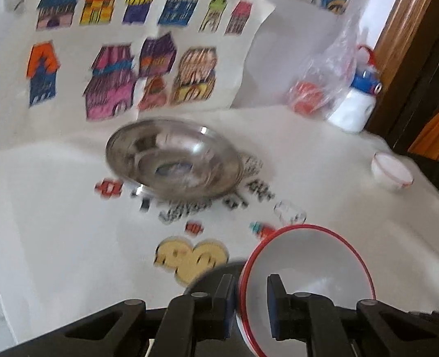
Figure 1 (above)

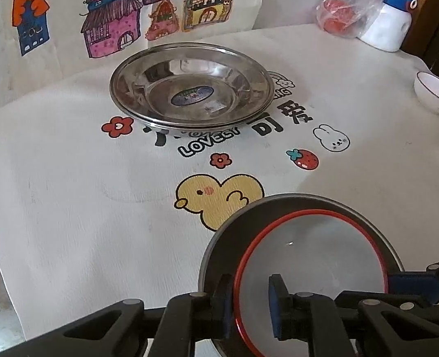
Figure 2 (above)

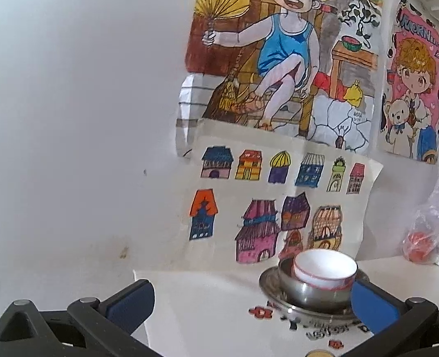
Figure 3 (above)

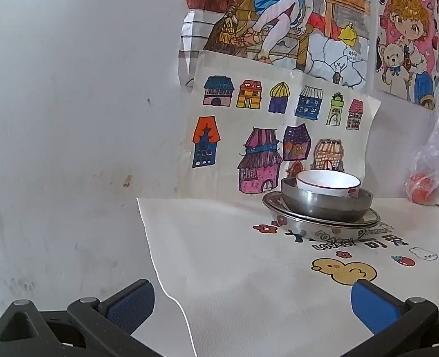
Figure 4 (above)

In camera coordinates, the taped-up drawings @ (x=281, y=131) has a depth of 50.7 cm.
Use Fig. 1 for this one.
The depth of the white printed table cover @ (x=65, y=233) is 26.4 cm.
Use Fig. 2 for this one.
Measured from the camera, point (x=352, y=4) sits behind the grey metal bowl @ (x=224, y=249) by 29.4 cm.
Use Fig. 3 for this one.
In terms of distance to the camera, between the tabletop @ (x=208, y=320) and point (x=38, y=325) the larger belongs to the tabletop @ (x=208, y=320).
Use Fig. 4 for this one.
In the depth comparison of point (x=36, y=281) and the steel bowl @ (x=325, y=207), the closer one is the steel bowl @ (x=325, y=207).
